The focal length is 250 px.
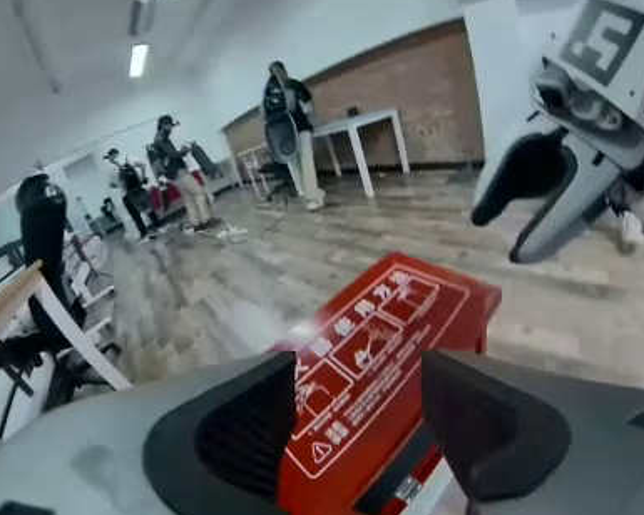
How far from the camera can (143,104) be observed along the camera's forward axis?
422.1 centimetres

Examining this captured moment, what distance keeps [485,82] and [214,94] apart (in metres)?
5.056

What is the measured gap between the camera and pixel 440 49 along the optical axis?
64.45 inches

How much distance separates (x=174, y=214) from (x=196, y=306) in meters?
4.329

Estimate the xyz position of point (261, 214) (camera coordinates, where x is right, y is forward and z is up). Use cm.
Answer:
(-72.4, 299.6, 50.0)

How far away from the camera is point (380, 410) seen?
227mm

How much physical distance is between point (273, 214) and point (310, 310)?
182.3 centimetres

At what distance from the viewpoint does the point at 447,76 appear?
175.5cm

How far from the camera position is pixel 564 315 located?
0.661m

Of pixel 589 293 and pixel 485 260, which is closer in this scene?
pixel 589 293

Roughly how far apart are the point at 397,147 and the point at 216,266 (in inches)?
87.39

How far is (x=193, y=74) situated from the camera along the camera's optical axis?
14.961 feet

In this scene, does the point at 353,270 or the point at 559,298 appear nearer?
the point at 559,298

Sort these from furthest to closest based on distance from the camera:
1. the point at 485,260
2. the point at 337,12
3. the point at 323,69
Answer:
1. the point at 323,69
2. the point at 337,12
3. the point at 485,260

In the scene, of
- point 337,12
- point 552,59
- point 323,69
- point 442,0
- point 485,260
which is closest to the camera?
point 552,59

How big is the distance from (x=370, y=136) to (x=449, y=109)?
3.345 ft

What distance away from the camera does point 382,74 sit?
218.4 centimetres

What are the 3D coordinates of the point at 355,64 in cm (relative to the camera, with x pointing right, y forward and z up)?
(31.0, 231.8, 213.5)

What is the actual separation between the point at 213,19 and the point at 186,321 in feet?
14.816

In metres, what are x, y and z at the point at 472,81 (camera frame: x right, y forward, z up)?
(1.266, 1.627, 1.523)

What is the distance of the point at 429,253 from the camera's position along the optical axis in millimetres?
1286

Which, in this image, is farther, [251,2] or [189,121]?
[189,121]

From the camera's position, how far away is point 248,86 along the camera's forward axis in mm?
3637
